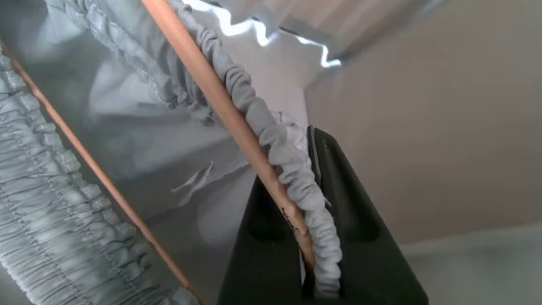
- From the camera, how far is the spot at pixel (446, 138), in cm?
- Approx. 105.9 cm.
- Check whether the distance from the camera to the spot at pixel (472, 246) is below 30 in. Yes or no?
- No.
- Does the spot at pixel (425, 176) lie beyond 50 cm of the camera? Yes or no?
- Yes.
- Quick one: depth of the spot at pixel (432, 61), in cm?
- Approx. 114.0 cm.
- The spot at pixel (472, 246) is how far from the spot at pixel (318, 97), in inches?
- Approx. 36.1 in.
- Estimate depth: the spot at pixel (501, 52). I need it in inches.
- Approx. 37.5 in.
